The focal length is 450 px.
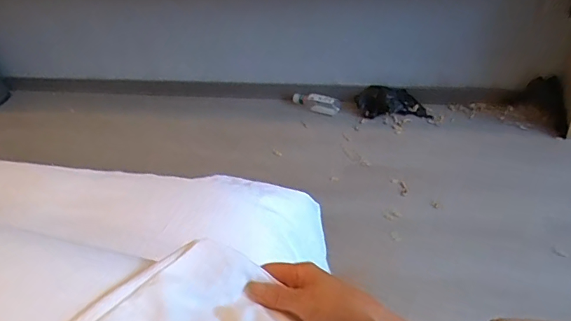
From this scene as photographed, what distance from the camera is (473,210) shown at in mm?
1326

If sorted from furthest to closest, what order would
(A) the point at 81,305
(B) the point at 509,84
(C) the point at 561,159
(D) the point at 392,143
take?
1. (B) the point at 509,84
2. (D) the point at 392,143
3. (C) the point at 561,159
4. (A) the point at 81,305

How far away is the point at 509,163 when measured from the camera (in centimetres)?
140.7

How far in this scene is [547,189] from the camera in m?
1.309

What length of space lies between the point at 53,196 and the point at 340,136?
1.145 m

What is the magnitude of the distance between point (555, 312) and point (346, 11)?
3.362 feet

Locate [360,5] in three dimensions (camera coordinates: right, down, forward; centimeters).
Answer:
(22.8, -47.0, 136.5)

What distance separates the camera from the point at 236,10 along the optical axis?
58.82 inches

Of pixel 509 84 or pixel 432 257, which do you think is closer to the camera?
pixel 432 257

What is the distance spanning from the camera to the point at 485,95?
1674 mm

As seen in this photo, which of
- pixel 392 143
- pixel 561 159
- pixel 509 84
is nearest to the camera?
pixel 561 159

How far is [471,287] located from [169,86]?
139.1cm

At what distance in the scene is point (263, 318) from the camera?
41.2 cm

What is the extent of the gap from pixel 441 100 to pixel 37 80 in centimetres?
178.9

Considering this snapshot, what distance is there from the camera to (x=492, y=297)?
1183 millimetres

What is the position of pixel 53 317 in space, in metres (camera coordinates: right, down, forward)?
(-0.190, 0.129, 0.378)

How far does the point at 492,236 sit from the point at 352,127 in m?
0.650

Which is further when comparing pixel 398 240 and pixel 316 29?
pixel 316 29

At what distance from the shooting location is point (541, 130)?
1.555m

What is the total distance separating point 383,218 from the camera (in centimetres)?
136.7

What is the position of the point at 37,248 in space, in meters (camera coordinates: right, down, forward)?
(-0.238, 0.085, 0.443)

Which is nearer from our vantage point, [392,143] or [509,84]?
[392,143]

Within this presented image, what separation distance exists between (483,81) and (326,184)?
0.870m
